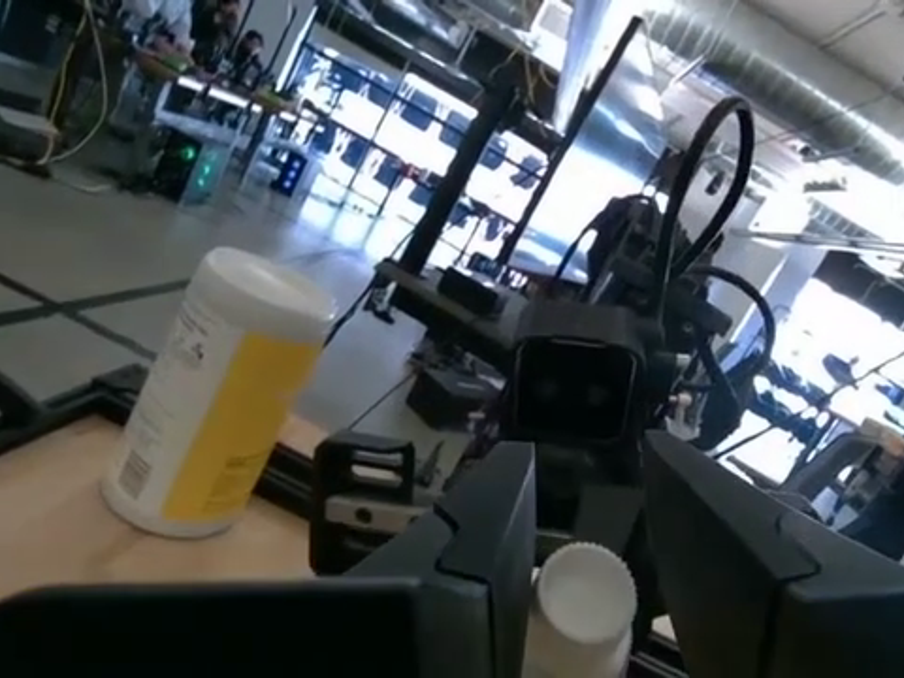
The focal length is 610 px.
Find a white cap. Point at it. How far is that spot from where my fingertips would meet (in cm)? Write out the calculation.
Where the fingertips would meet: pixel (585, 452), depth ≈ 11.0 cm
White cap: pixel (581, 620), depth ≈ 10.0 cm
Forward = object depth − fingertip depth = 10.0 − 11.0 = -1.0 cm
Right of the fingertips ≈ -0.1 cm
Down from the fingertips ≈ 2.6 cm
Total distance = √(forward² + right² + down²) = √((-1.0)² + (-0.1)² + 2.6²) = 2.8 cm
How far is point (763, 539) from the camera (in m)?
0.066
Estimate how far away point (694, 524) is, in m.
0.079
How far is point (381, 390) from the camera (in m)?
3.250
